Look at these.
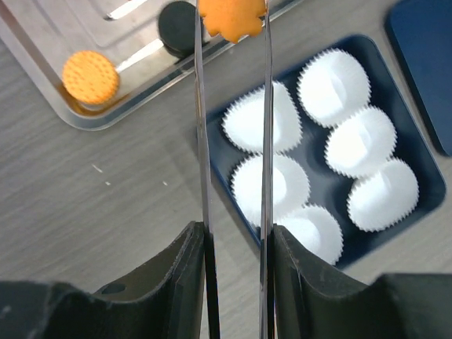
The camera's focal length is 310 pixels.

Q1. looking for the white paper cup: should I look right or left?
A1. right

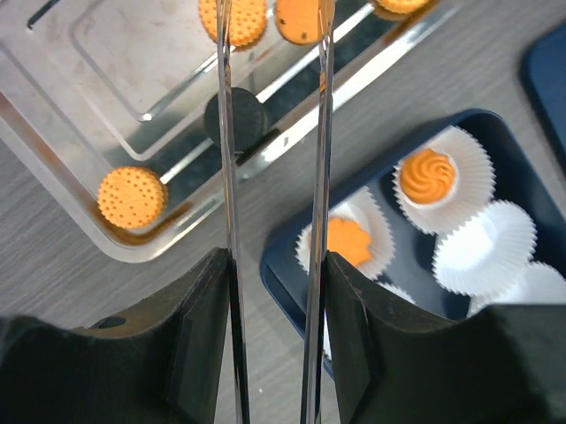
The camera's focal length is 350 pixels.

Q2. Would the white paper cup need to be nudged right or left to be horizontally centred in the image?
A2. left

